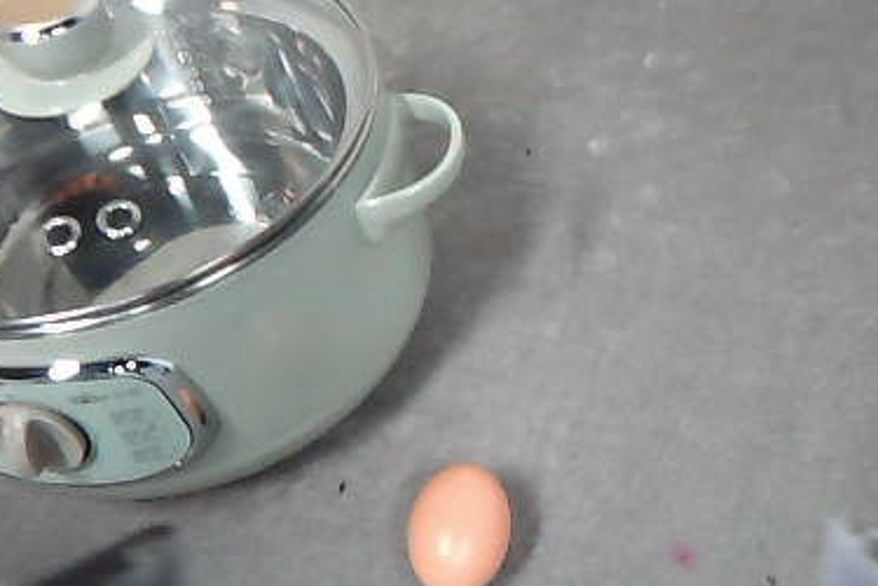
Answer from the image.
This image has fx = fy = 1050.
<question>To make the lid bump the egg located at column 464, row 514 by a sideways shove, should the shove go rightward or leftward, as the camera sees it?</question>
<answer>Rightward</answer>
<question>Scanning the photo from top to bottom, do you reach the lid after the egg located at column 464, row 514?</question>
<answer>No</answer>
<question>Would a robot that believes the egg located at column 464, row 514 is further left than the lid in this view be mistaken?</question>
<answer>Yes</answer>
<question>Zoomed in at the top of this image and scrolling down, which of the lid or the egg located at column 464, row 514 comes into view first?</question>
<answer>The lid</answer>
